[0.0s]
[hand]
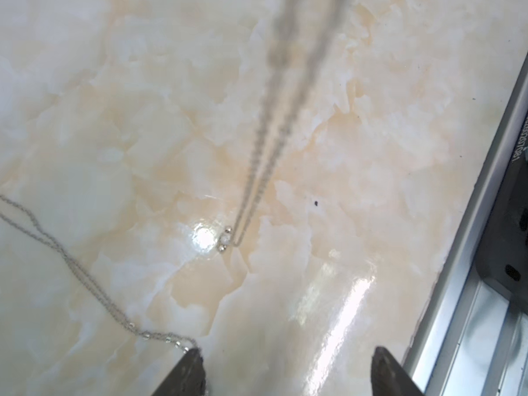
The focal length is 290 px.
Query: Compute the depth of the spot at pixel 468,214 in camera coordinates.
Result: About 6.9 inches.
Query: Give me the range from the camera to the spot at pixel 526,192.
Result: It's roughly 6.9 inches from the lens.
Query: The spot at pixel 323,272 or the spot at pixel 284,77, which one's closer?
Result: The spot at pixel 323,272, I think.
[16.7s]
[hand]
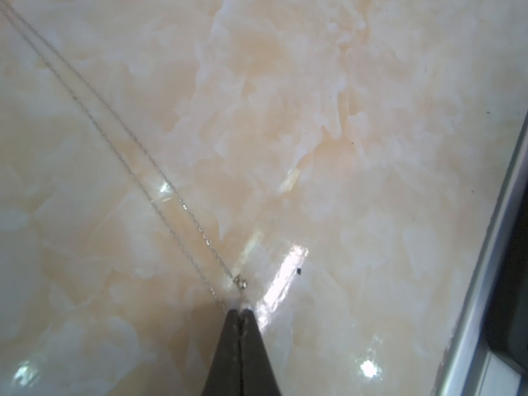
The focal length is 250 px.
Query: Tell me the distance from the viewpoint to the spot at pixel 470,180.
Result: Its depth is about 5.8 inches.
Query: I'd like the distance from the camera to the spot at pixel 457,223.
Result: About 5.6 inches from the camera.
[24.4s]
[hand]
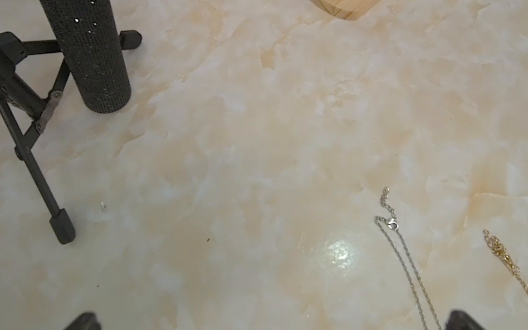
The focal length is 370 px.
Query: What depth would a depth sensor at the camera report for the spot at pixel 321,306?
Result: 10.4 inches, roughly.
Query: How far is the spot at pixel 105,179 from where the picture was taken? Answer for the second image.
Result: 3.6 inches from the camera.
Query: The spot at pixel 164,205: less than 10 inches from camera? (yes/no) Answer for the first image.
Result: Yes.
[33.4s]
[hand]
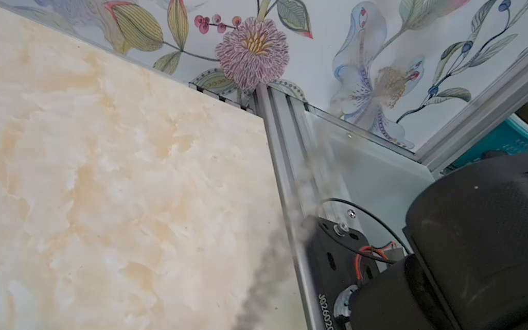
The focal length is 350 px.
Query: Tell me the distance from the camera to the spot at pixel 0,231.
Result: The depth is 6.4 inches.
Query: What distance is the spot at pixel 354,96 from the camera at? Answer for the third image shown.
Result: Maybe 12.5 inches.
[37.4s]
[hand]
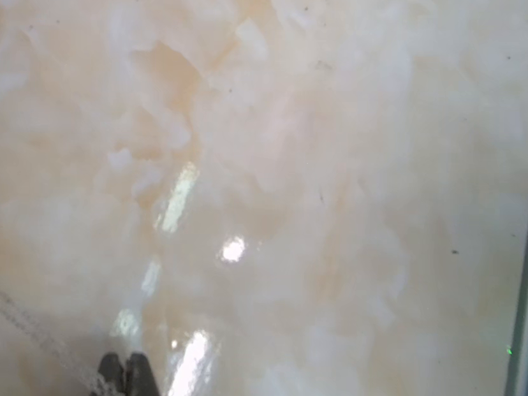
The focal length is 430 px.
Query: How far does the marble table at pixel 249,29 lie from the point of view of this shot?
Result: 5.2 inches.
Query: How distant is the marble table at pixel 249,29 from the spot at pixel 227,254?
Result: Somewhere around 2.5 inches.
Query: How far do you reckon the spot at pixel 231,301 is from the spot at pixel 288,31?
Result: 3.1 inches or so.
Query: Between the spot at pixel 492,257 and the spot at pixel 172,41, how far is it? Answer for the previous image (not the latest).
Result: ~14.7 inches
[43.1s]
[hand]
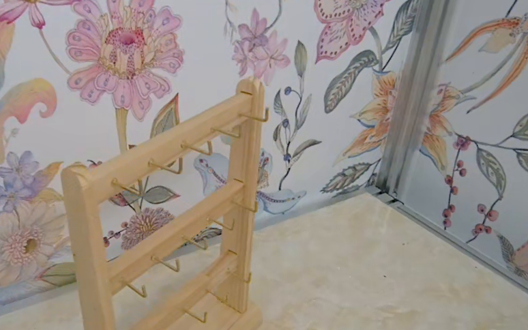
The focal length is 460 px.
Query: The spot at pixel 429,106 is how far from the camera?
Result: Maybe 34.4 inches.
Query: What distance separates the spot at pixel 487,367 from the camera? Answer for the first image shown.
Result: 6.0 inches, roughly.
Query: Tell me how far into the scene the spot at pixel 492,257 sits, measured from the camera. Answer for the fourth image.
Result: 7.0 inches.
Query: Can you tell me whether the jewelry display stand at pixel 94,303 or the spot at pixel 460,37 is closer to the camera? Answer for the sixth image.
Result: The jewelry display stand at pixel 94,303 is closer.
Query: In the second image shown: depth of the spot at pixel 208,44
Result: Estimated at 4.3 inches.
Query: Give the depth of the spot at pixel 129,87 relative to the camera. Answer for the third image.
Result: I'd say 12.2 inches.
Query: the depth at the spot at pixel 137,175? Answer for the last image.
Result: The depth is 13.9 inches.
